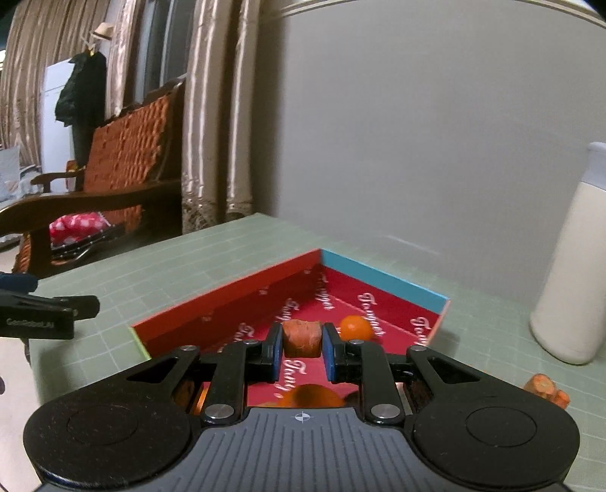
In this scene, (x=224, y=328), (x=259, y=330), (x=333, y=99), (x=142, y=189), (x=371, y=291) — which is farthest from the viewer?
(x=142, y=189)

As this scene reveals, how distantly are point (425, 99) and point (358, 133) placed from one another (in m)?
0.153

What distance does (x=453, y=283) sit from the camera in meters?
0.415

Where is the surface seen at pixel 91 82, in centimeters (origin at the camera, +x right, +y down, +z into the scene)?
(-151.6, -129.8, 130.3)

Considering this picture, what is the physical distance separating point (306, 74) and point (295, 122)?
0.118 metres

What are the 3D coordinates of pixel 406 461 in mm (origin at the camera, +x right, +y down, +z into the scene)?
(20, 37, 40)

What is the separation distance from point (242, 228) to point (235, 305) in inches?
12.86

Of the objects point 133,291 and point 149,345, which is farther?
point 133,291

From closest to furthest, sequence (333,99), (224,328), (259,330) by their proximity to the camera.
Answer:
(224,328)
(259,330)
(333,99)

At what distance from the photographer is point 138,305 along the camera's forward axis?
298mm

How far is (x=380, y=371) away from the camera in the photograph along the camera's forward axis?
74 mm

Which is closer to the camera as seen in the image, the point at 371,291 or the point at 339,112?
the point at 371,291

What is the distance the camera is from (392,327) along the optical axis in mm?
296

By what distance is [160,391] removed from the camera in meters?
0.060

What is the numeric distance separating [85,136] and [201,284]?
206.6cm

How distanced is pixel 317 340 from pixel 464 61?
1.637ft

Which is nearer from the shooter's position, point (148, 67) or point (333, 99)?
point (333, 99)

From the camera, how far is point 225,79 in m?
0.552

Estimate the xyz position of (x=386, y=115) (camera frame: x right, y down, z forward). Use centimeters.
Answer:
(16.0, -26.9, 45.4)

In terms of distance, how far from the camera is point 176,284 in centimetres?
35.1

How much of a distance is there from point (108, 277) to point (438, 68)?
2.071ft

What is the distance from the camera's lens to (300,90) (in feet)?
1.822

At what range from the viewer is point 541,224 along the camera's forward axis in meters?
0.325
